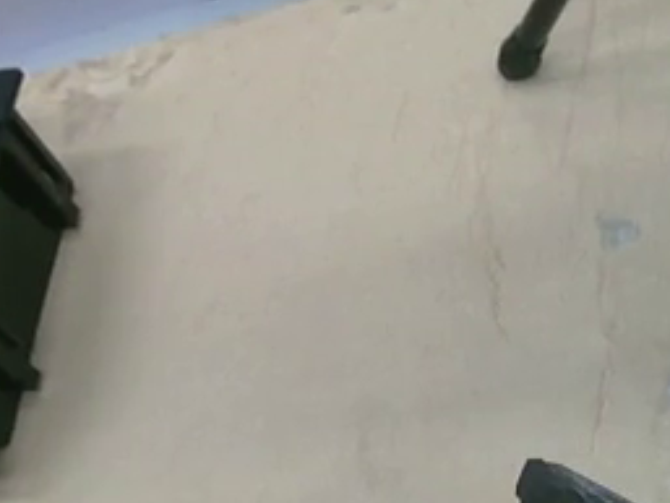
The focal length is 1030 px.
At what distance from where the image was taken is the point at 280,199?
48.4 centimetres

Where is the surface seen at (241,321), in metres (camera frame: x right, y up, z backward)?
(-0.042, -0.031, -0.453)

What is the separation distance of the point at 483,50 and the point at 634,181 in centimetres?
10.3

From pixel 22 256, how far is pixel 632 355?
0.879 ft

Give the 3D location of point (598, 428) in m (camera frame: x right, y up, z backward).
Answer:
(0.097, -0.066, -0.387)

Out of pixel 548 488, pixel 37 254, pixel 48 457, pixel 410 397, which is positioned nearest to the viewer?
pixel 548 488

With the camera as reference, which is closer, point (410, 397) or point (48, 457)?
point (410, 397)

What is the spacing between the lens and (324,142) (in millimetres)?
496

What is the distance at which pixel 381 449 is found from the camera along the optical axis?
1.326ft

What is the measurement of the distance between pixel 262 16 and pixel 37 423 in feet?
0.799

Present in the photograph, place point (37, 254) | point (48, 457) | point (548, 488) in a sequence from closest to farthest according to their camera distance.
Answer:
point (548, 488) → point (48, 457) → point (37, 254)

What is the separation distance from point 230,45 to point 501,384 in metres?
0.244

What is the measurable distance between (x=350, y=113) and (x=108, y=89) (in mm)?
142

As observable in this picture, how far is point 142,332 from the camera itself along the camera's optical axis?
46.5 centimetres

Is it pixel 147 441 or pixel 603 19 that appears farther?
pixel 603 19

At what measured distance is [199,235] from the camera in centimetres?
48.5

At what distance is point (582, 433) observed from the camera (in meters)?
0.388

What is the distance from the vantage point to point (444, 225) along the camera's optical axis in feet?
1.486

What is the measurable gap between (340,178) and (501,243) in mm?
85

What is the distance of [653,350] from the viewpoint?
398 mm

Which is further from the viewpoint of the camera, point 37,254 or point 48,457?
point 37,254

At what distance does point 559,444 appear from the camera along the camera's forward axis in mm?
388

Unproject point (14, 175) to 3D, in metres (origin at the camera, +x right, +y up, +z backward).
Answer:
(-0.145, 0.034, -0.457)
